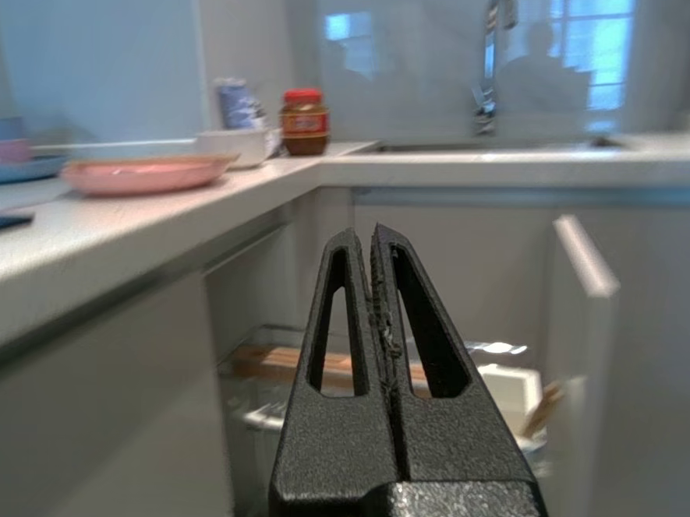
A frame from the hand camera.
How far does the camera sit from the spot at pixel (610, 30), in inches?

46.4

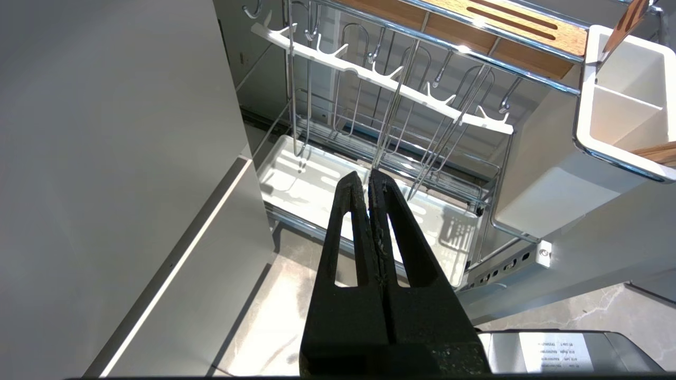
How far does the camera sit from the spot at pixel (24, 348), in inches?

8.1

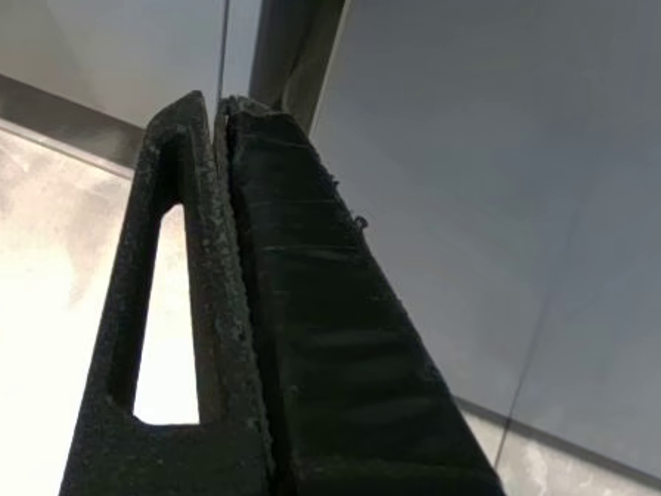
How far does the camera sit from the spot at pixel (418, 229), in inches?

18.9

